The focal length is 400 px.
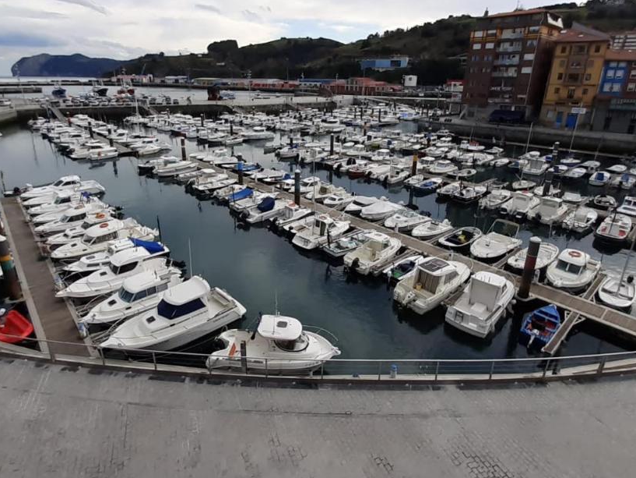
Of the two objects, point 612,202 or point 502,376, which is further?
point 612,202

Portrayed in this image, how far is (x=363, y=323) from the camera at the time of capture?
2276cm

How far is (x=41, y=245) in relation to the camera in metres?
27.0

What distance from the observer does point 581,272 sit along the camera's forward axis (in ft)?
81.7

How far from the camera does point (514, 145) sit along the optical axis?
7189 centimetres

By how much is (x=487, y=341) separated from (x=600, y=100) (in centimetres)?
6686

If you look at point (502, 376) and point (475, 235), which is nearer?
point (502, 376)

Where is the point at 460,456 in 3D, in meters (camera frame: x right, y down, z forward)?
(3.34, 5.08, 9.75)

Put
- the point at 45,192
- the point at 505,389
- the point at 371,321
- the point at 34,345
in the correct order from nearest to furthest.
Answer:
the point at 505,389, the point at 34,345, the point at 371,321, the point at 45,192

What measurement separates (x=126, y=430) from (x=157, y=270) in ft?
45.7

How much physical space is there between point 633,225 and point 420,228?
64.5 ft

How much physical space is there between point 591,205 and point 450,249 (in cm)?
2166

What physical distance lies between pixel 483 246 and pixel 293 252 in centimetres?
1376

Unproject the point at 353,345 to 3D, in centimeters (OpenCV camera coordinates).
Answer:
(183, 546, 2099)

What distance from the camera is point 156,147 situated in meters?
60.9

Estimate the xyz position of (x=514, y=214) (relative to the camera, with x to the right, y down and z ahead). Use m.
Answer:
(18.71, -2.47, 37.83)

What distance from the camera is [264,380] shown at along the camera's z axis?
1181cm

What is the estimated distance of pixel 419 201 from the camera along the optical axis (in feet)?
146

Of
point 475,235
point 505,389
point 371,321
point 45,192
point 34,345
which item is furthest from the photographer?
point 45,192

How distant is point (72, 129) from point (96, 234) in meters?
62.6

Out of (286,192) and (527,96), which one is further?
(527,96)

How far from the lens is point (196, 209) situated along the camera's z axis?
3968cm

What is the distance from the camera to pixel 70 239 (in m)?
27.1
